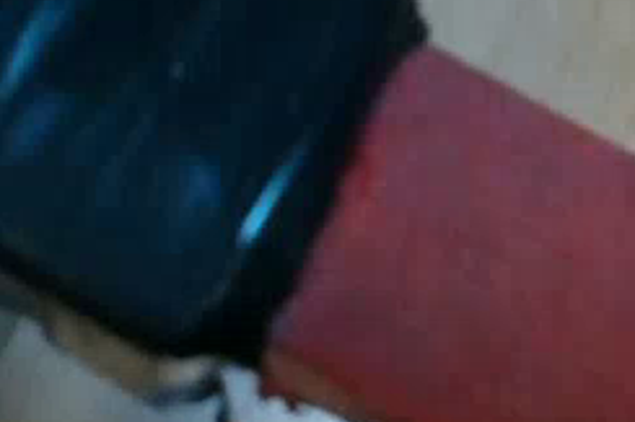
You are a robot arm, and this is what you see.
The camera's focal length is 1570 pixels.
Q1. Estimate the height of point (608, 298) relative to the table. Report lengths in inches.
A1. ~7.5 inches.

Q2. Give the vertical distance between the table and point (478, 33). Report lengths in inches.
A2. ~0.0 inches.

